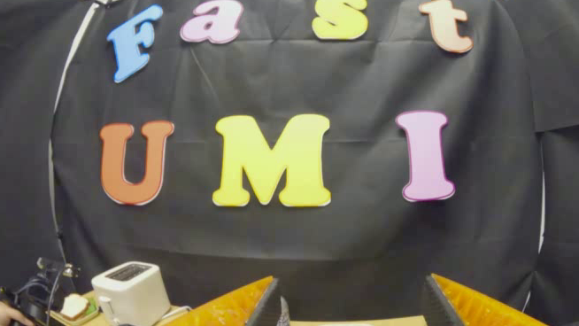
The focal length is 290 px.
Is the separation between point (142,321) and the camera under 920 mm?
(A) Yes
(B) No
A
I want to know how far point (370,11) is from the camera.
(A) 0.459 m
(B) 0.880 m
B
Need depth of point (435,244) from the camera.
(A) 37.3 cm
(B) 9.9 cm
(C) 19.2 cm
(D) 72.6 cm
D
